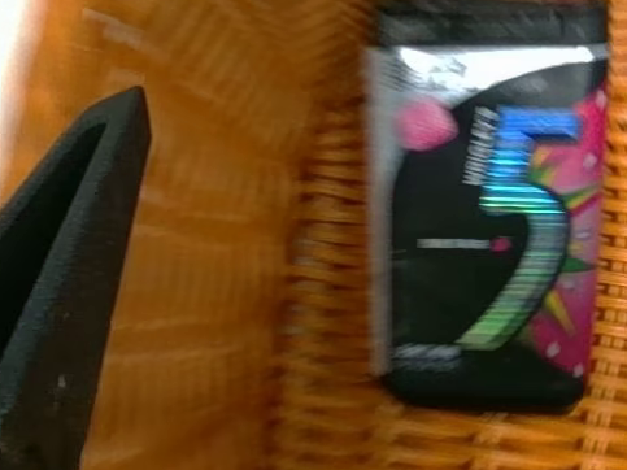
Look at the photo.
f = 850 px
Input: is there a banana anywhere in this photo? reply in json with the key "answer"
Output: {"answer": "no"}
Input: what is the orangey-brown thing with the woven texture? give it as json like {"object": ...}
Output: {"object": "wicker basket"}
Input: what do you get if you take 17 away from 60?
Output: taking 17 away from 60 leaves 43.
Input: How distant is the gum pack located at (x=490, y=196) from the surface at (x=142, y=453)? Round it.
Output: 3 inches
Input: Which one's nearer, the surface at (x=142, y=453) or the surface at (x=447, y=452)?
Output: the surface at (x=142, y=453)
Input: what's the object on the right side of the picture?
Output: a pack of gum
